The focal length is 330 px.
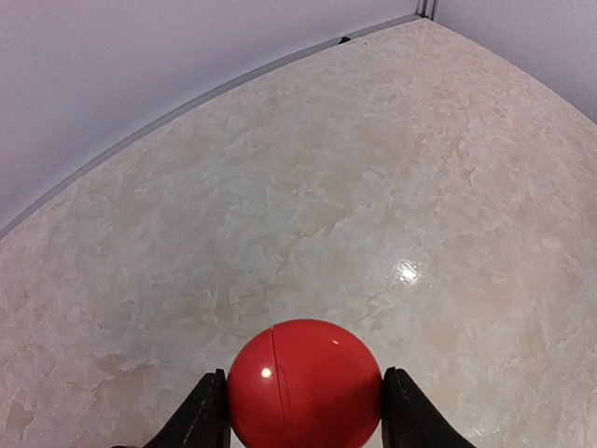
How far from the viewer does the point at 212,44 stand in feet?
1.142

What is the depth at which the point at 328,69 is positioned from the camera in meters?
0.387

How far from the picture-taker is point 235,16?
1.113 ft

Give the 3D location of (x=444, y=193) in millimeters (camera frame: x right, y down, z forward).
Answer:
(130, -28, 276)

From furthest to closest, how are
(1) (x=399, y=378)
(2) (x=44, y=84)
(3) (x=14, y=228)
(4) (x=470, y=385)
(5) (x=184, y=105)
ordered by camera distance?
(5) (x=184, y=105), (3) (x=14, y=228), (2) (x=44, y=84), (4) (x=470, y=385), (1) (x=399, y=378)

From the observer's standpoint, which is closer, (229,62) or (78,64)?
(78,64)

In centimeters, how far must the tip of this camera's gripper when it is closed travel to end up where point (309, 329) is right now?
1.9

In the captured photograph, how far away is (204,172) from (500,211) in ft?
0.906

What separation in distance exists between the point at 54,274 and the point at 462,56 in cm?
59.3

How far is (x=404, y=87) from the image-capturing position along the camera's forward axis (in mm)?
367

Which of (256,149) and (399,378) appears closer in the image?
(399,378)

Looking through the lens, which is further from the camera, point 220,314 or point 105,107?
point 105,107

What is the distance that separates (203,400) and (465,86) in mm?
452

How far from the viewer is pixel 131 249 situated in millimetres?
250

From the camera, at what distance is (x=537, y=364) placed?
18.9cm

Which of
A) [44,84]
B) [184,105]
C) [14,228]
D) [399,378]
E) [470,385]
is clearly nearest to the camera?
[399,378]

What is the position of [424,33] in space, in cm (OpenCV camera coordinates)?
(21.2, -32.3, 46.6)

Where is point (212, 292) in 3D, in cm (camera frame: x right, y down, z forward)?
(-6.3, 4.9, 23.0)

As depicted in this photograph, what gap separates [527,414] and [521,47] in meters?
0.590

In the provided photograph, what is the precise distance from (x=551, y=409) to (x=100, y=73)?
20.05 inches

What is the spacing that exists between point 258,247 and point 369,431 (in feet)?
0.589

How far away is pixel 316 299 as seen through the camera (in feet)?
0.746

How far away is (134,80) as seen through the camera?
1.026 ft

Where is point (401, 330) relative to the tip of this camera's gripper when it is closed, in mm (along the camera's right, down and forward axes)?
(69, 23, 118)

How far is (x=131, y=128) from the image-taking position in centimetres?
35.1

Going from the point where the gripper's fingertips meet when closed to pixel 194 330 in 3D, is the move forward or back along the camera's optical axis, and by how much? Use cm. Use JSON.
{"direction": "forward", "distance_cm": 12.0}

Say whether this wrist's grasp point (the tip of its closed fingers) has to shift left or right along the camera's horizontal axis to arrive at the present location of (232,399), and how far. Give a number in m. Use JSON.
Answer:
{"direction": "left", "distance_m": 0.021}
